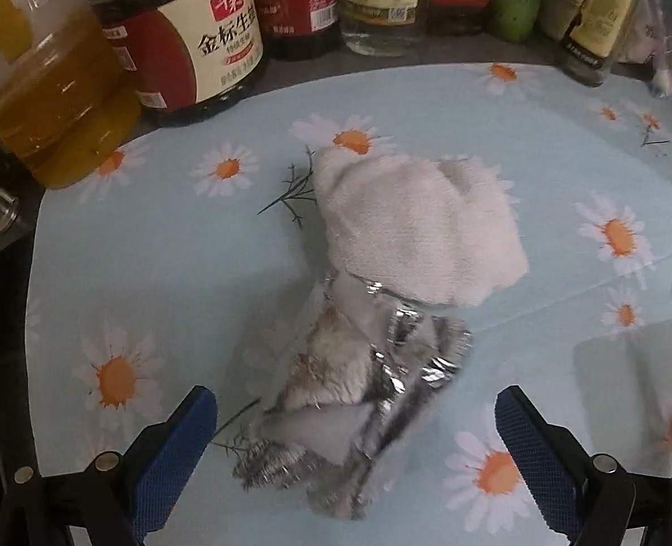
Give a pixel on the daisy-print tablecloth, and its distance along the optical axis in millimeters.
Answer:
(553, 155), 189 millimeters

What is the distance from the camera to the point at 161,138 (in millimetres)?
210

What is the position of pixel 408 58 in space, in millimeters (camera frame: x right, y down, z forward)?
(52, -166, 227)

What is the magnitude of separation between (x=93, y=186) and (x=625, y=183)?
382mm

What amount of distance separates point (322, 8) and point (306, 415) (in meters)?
0.247

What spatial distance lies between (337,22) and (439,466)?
0.288 meters

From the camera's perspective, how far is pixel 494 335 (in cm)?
15.0

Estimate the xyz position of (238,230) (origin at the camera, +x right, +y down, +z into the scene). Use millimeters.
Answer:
(-51, -23, 177)

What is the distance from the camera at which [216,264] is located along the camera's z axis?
171 mm

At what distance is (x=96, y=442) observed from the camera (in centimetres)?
13.8

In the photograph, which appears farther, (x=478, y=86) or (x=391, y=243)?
(x=478, y=86)

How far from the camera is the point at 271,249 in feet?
0.564

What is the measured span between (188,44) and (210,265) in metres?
0.129

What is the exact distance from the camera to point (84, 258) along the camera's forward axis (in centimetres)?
17.9

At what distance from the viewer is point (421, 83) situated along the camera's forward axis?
0.215 m

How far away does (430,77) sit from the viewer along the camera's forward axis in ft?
0.714

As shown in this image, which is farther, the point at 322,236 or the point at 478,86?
the point at 478,86

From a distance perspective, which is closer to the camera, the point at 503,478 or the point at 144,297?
the point at 503,478

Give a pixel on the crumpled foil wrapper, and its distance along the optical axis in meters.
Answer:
(357, 401), 0.089 meters
